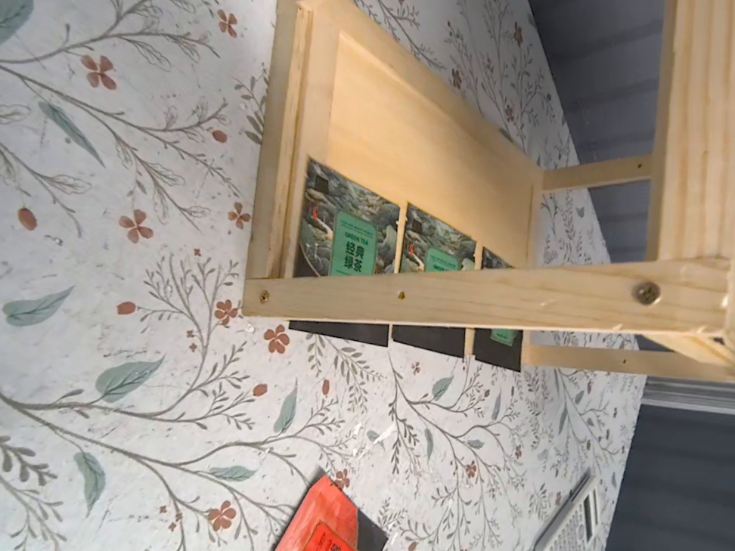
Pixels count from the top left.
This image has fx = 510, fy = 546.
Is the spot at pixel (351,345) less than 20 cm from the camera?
no
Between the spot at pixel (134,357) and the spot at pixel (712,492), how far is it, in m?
Roughly 0.842 m.
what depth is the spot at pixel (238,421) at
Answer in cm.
It's about 28.2 cm away.
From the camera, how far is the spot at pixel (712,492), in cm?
The depth is 71.3 cm.
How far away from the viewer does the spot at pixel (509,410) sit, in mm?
Looks like 497 mm.
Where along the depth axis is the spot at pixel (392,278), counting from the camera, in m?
0.213 m or so.
